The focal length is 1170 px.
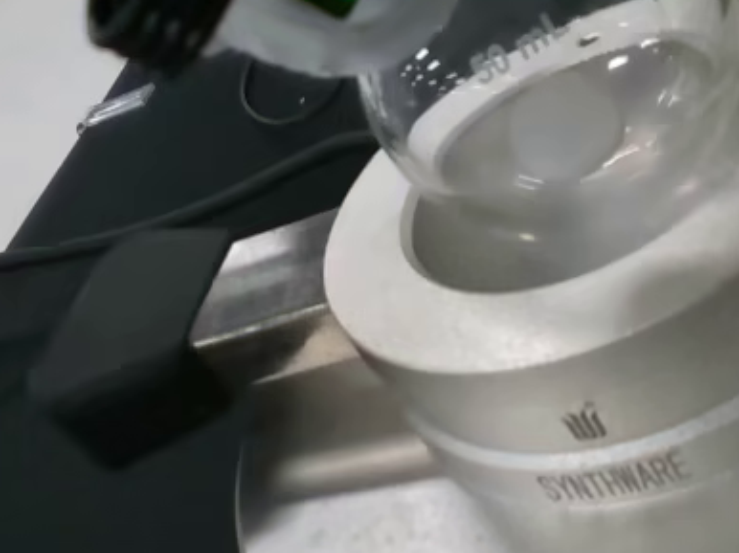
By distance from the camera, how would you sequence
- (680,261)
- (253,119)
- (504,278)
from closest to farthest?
(680,261) → (504,278) → (253,119)

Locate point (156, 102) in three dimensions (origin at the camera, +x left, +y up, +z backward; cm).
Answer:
(10.8, 8.9, -61.2)

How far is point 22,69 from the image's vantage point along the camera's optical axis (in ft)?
12.194

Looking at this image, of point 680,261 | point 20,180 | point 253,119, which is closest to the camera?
point 680,261

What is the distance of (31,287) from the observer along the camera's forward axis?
521 millimetres

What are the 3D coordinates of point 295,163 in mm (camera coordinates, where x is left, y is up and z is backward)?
(29, 44, -463)

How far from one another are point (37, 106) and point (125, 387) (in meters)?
3.369

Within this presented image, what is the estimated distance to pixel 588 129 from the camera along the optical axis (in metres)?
0.138

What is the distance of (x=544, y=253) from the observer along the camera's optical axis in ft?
0.492

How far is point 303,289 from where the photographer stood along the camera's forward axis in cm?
17.9

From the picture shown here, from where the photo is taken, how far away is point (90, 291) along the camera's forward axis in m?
0.205

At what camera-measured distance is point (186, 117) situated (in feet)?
1.890

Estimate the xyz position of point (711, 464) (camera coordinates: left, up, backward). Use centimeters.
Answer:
(-4.1, -2.2, -13.7)

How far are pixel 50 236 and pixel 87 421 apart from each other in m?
0.383

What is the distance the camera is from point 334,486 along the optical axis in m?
0.175

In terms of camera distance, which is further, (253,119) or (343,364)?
(253,119)

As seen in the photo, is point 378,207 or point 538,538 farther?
point 378,207

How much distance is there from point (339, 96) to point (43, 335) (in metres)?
0.158

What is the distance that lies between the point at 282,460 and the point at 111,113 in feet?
1.557

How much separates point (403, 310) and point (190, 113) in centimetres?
44.2

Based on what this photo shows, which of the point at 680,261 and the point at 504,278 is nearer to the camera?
the point at 680,261

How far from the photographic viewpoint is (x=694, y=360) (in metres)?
0.130

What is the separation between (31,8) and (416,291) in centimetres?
429.3
